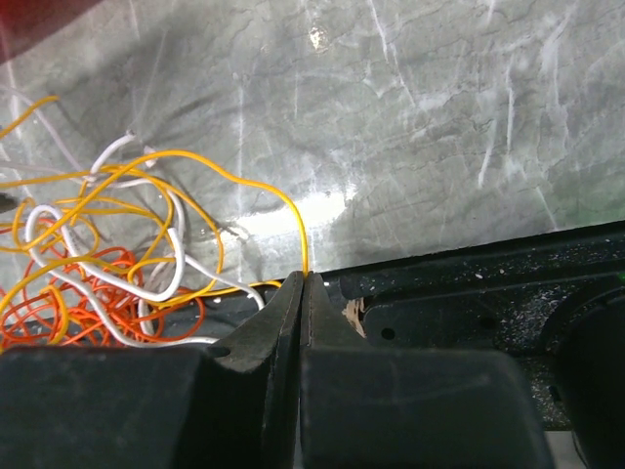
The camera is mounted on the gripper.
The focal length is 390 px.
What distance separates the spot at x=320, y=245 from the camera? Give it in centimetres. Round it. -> approximately 17 cm
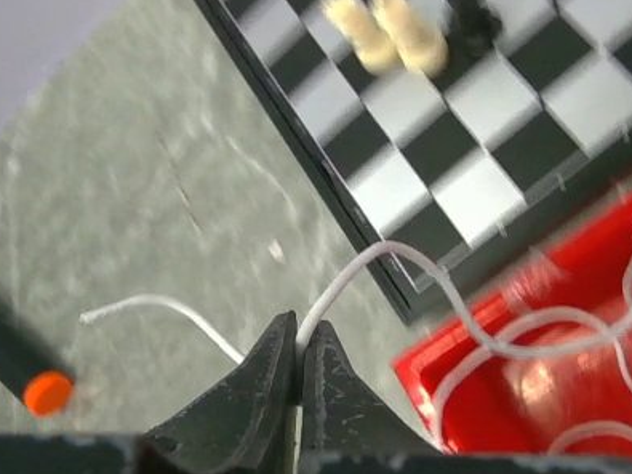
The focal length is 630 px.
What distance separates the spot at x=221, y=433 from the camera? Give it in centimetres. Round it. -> approximately 8 cm
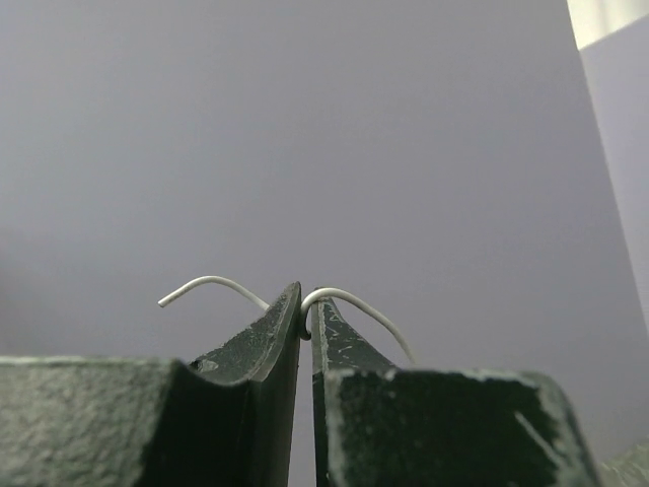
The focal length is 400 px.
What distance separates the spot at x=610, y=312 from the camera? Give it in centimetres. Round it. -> approximately 87 cm
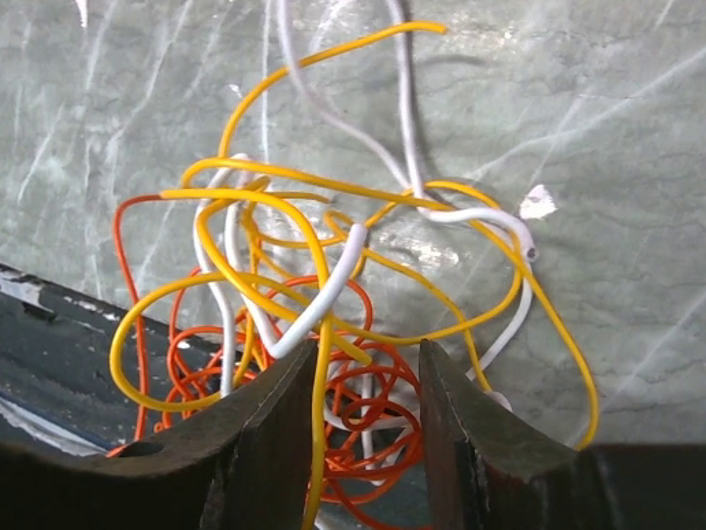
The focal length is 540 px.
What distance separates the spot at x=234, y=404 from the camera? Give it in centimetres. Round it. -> approximately 10 cm
